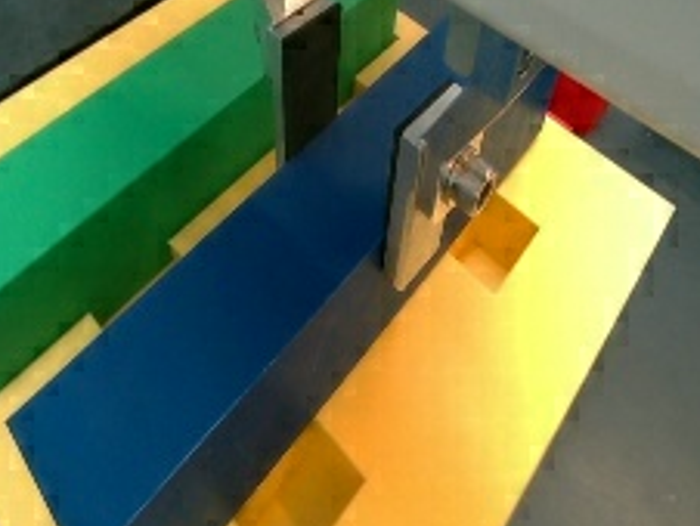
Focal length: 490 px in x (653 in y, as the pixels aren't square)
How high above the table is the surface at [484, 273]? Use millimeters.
31 mm.
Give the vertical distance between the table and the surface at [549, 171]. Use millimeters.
54 mm.
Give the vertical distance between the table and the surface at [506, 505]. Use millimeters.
54 mm.
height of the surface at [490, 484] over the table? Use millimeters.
54 mm.
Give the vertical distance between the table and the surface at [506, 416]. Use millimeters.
54 mm.
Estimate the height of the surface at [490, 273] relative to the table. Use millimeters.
31 mm.
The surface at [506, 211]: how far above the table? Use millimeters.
49 mm.
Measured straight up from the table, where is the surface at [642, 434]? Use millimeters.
0 mm.
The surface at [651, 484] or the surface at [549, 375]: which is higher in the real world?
The surface at [549, 375].
